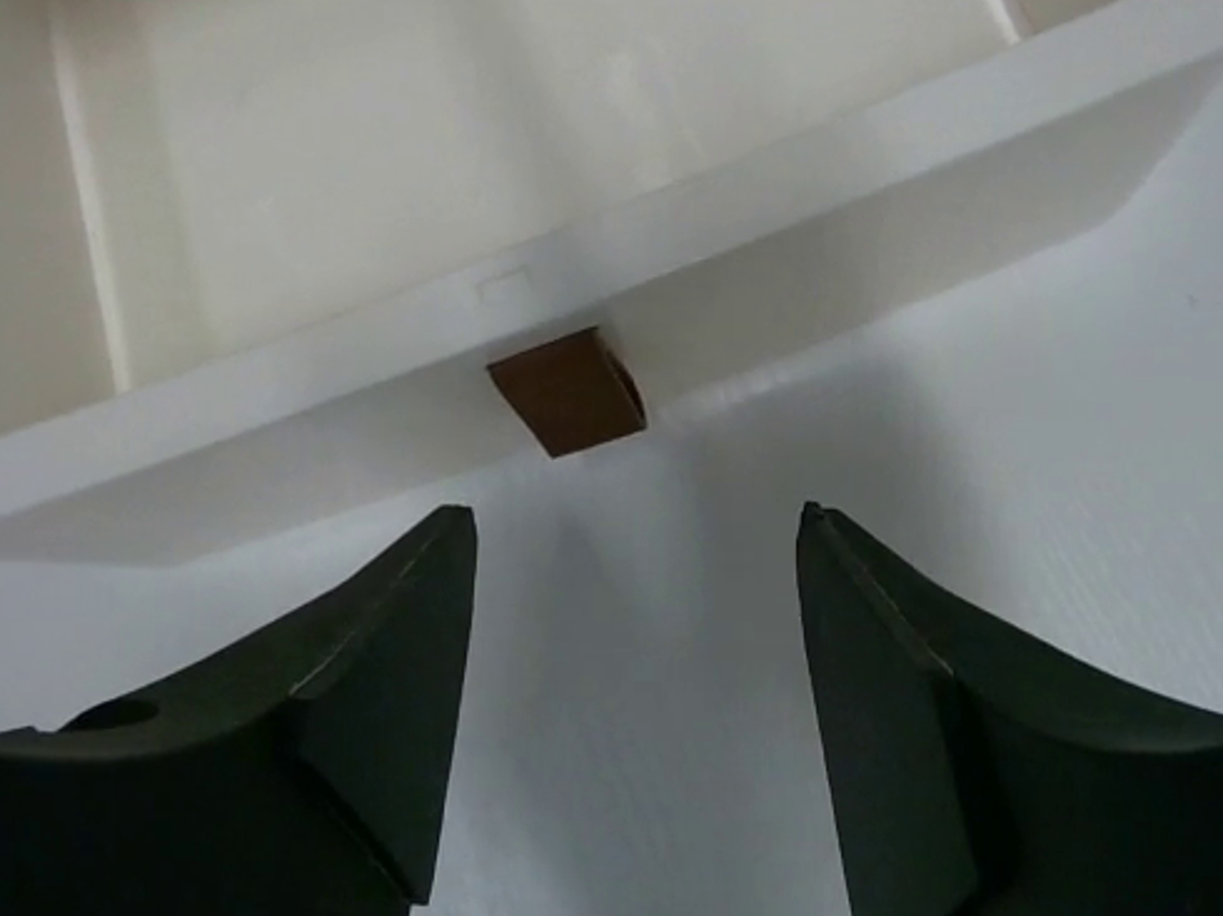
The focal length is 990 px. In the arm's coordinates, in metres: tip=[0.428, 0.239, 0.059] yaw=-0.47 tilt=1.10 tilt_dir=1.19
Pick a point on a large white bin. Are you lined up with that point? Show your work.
Large white bin: pixel (288, 106)
Where the gripper would land if it went straight down: (686, 562)
Offset right in the image ~ -0.099 m
Offset up in the image ~ 0.116 m
Image right, in the arm's axes = (cos(yaw), sin(yaw)) = (cos(-0.47), sin(-0.47)) = (0.892, -0.453)
Image up, in the arm's axes = (-sin(yaw), cos(yaw)) = (0.453, 0.892)
Move = offset right * image right + offset up * image up = -0.099 * (0.892, -0.453) + 0.116 * (0.453, 0.892) = (-0.036, 0.148) m
New position = tip + move = (0.428, 0.239) + (-0.036, 0.148) = (0.392, 0.387) m
Length of the move = sqrt((-0.036)**2 + 0.148**2) = 0.152 m
Lined up (within 0.02 m)? 0.152 >= 0.02, so no
